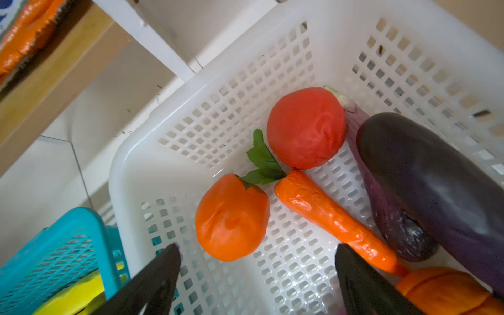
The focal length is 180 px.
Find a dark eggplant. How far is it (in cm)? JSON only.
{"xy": [436, 177], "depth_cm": 10.5}
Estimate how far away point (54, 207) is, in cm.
32.6
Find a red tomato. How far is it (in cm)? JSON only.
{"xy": [305, 128], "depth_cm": 14.8}
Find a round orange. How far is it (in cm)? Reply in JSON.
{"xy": [231, 218], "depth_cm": 15.0}
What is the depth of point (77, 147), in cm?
33.6
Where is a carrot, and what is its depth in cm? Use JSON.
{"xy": [332, 218], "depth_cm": 16.6}
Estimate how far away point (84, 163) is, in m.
0.323
